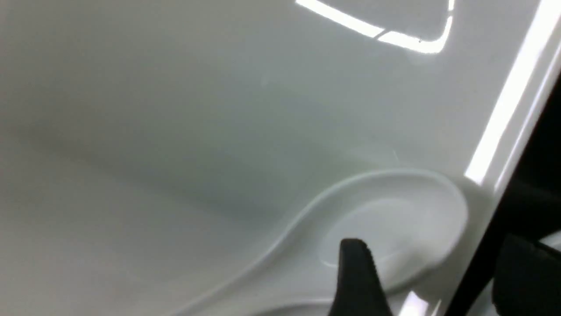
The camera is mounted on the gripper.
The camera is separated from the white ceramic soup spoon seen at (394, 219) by 15.5 cm.
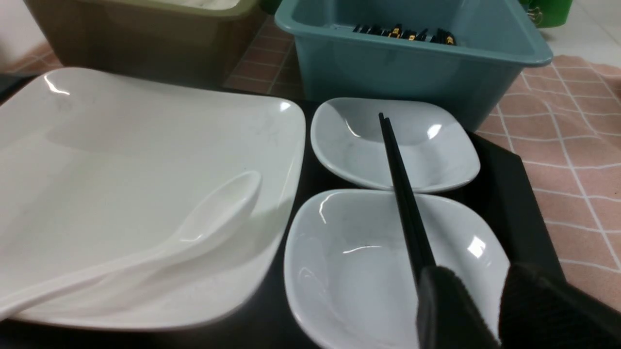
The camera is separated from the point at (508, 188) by 32.2 cm.
